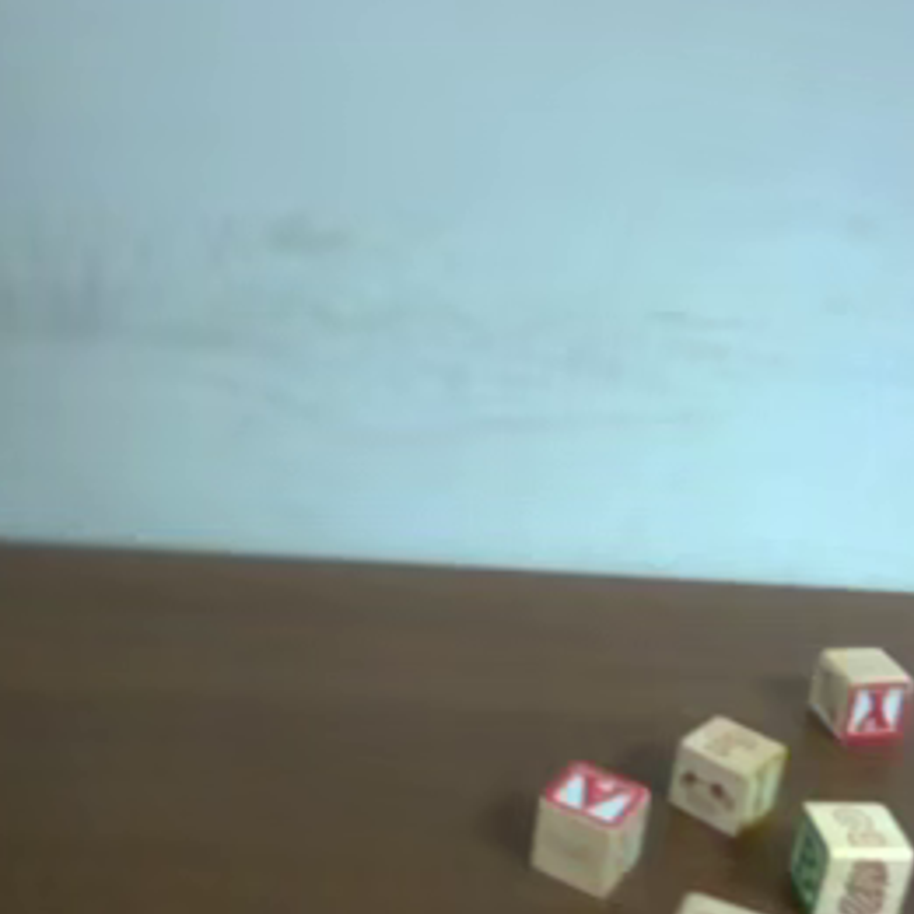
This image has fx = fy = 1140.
Query: Would the pale block at column 730, row 761 be left of centre in a horizontally flipped copy of this image?
Result: yes
Query: Would turning the camera to the left make the pale block at column 730, row 761 drift toward the edge of the frame?
Result: yes
